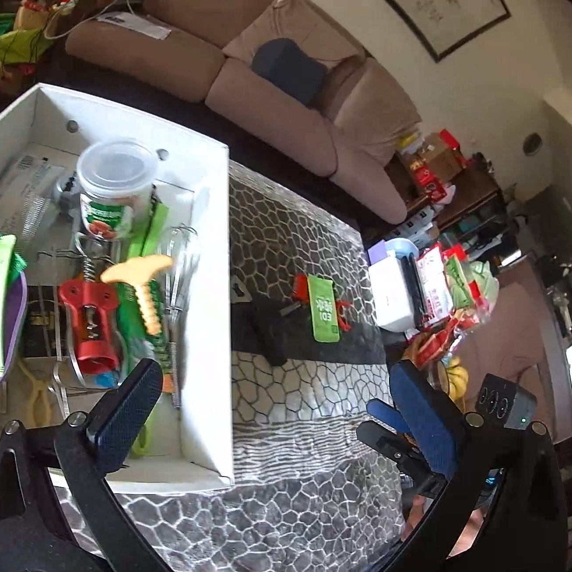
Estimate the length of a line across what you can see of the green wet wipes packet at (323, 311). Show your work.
Real span ≈ 12.2 cm
Edge pixels: (319, 278), (327, 342)
Span in pixels = √((327 − 319)² + (342 − 278)²) = 64 px
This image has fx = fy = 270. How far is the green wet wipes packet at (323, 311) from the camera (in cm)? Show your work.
Distance = focal length × real span / span in pixels = 270 × 12.2 / 64 = 51.5 cm
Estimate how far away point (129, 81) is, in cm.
61.5
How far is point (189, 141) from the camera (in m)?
0.317
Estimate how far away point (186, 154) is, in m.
0.336
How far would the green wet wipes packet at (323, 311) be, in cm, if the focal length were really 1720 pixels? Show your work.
Distance = focal length × real span / span in pixels = 1720 × 12.2 / 64 = 327.9 cm
